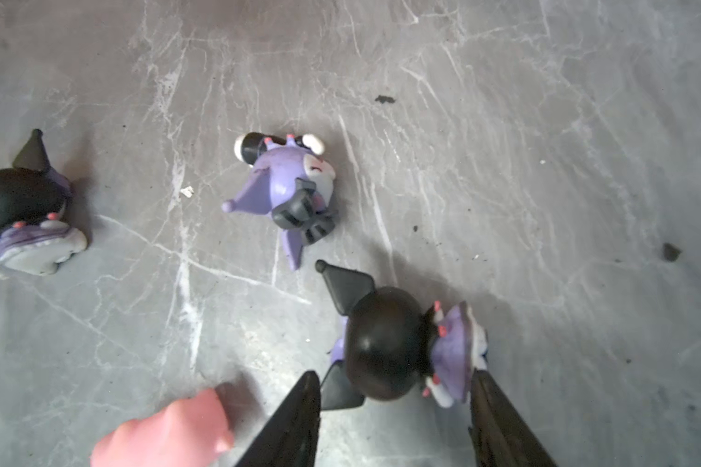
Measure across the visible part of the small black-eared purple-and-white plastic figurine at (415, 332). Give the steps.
Physical span: about 5.1 cm
Edge pixels: (343, 334), (485, 331)
Span in the image = sqrt((485 - 343)^2 + (334 - 331)^2) = 142 px
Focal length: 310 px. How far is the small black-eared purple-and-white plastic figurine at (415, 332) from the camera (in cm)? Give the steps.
Distance = focal length * physical span / span in the image = 310 * 5.1 / 142 = 11.1 cm
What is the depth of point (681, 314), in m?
0.124
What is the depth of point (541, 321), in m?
0.130
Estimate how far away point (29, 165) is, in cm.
16.1
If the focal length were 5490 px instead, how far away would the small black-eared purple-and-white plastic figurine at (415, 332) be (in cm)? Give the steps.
Distance = focal length * physical span / span in the image = 5490 * 5.1 / 142 = 197.2 cm
